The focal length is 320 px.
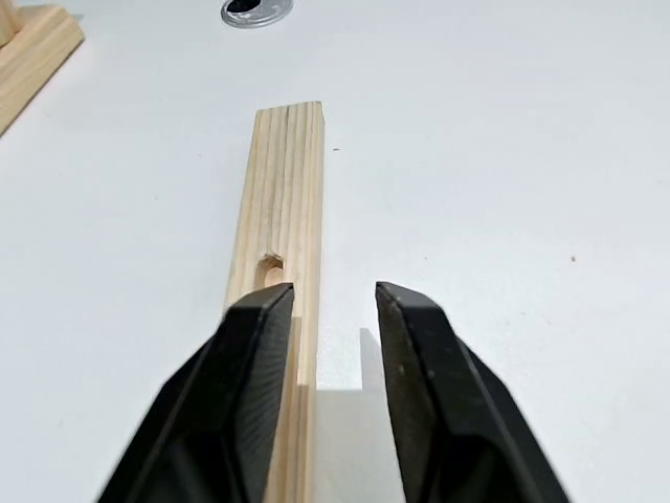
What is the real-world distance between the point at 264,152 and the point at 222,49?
0.128 metres

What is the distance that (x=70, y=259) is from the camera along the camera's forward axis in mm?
162

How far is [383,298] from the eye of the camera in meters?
0.093

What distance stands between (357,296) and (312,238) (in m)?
0.033

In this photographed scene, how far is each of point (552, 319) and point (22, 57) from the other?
352 millimetres

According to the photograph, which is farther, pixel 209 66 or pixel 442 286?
pixel 209 66

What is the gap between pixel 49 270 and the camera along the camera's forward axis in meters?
0.160

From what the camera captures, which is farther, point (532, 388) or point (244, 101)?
point (244, 101)

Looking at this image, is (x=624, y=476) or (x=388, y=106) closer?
(x=624, y=476)

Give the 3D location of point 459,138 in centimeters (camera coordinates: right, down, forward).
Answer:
(6.8, -7.2, 17.5)

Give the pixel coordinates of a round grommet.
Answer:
[258,9]

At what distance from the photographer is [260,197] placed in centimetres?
14.5

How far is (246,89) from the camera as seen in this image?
0.205 meters

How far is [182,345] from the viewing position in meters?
0.139

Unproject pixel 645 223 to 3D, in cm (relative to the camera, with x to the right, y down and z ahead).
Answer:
(14.2, -2.1, 14.4)

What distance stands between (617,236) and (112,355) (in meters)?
0.230

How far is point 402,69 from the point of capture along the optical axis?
202 mm

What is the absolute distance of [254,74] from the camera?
0.210 m
